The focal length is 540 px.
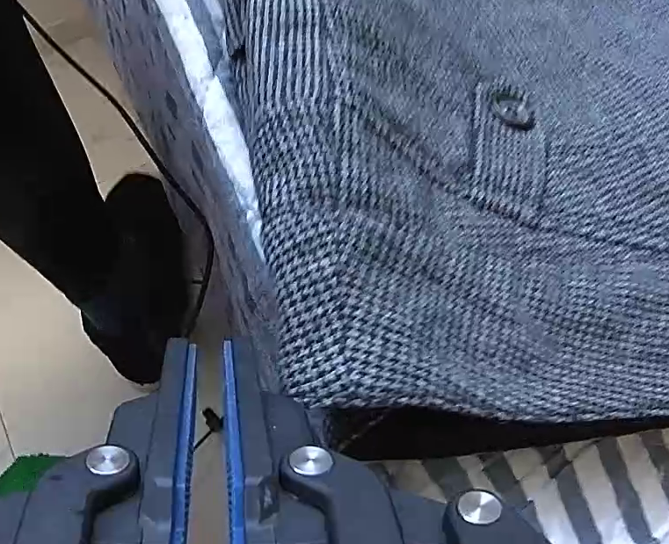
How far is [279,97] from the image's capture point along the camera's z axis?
0.146m

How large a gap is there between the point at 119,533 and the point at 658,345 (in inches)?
5.96

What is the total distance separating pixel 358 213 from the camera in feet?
0.434

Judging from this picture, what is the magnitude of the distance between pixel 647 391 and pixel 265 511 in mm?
123

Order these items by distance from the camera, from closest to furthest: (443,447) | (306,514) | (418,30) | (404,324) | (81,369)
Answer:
(306,514) < (404,324) < (443,447) < (418,30) < (81,369)

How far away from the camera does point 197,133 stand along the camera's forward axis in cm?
19.2

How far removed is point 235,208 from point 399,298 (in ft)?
0.231

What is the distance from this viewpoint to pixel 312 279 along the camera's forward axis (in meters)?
0.122

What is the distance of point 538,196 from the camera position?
162 millimetres

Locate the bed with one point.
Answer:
(646, 519)

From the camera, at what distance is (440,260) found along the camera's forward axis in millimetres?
140

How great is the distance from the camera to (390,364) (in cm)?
11.8

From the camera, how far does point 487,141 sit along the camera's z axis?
0.166m

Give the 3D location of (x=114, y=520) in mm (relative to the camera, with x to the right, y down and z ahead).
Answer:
(-28, 35, 65)

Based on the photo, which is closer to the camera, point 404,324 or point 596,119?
point 404,324

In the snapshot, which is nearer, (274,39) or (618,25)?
(274,39)

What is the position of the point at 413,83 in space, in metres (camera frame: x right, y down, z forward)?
(0.027, -0.059, 0.166)

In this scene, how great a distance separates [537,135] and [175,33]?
0.476ft
